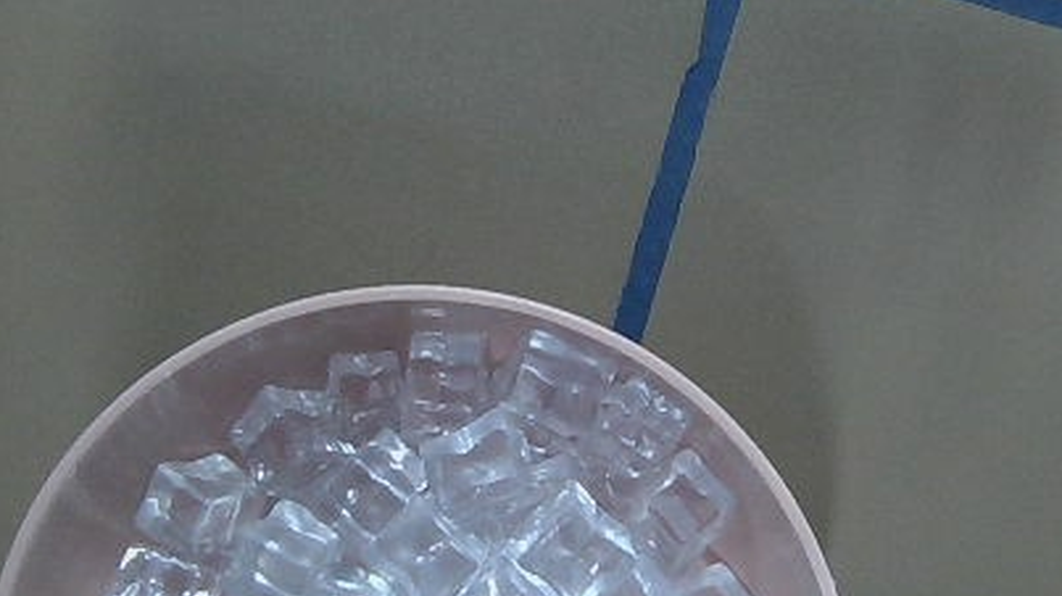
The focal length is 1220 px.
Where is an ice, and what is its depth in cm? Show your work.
Location: (196, 499)
Endpoints: (173, 548), (220, 454)
Size in the image = √((220 − 173)² + (548 − 454)²) = 105 px
True size ≈ 2.7 cm
Distance = focal length × true size / size in the image = 1220 × 2.7 / 105 = 31.4 cm
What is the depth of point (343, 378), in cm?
32.9
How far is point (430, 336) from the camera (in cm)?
32.1
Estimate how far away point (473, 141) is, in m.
0.37
